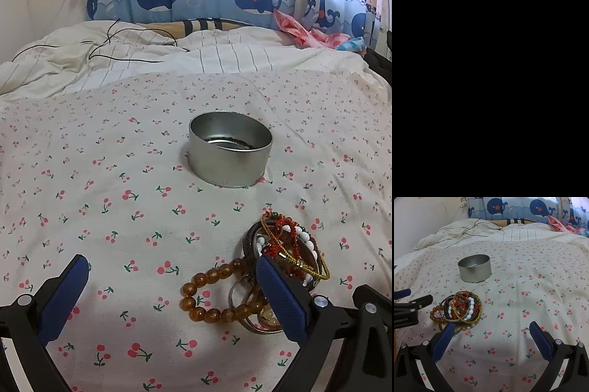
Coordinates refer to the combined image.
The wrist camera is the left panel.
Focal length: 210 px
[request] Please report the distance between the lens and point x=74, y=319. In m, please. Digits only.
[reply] 0.127
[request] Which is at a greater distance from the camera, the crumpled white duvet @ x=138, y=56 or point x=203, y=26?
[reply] point x=203, y=26
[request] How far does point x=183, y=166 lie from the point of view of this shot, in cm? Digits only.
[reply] 25.2
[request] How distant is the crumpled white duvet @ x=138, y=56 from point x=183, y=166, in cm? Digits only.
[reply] 56.5
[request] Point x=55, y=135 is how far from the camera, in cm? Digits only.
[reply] 28.7
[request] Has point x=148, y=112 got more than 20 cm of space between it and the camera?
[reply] yes
